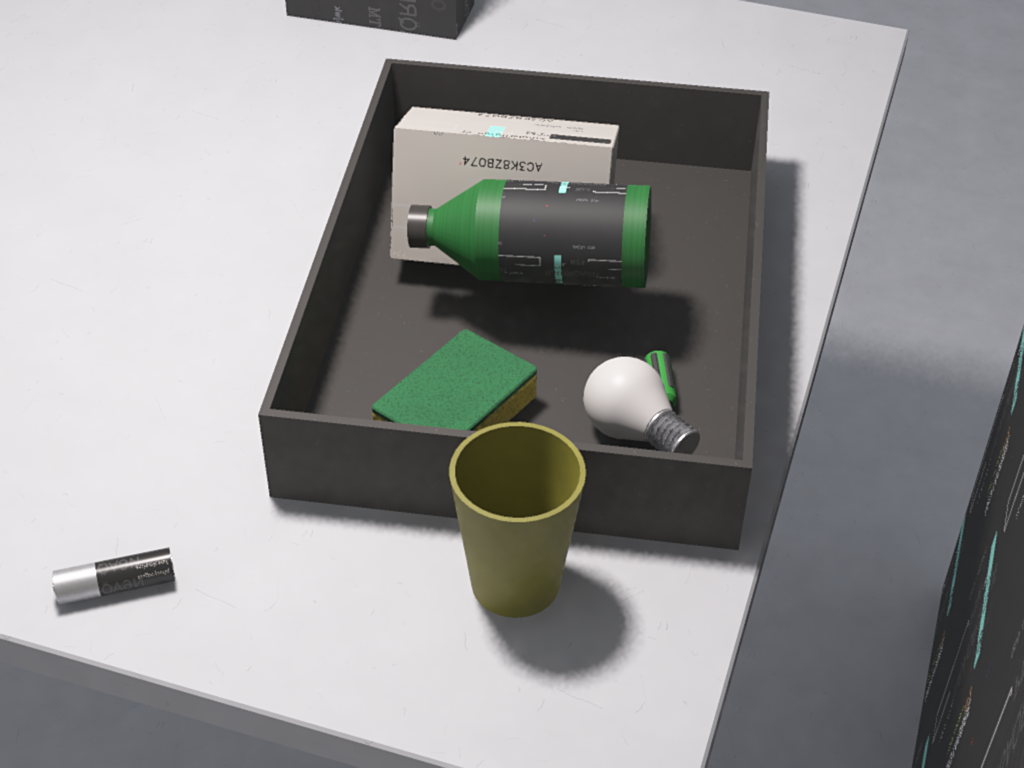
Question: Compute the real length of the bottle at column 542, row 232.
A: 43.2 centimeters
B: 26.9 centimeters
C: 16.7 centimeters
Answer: C

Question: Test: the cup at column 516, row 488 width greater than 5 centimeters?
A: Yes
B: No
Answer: A

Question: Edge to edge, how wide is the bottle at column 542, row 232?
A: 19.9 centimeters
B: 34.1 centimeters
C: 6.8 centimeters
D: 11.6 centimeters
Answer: C

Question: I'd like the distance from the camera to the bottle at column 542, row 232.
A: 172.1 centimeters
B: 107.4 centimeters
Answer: B

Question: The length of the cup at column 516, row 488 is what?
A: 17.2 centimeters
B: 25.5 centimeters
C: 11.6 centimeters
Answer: C

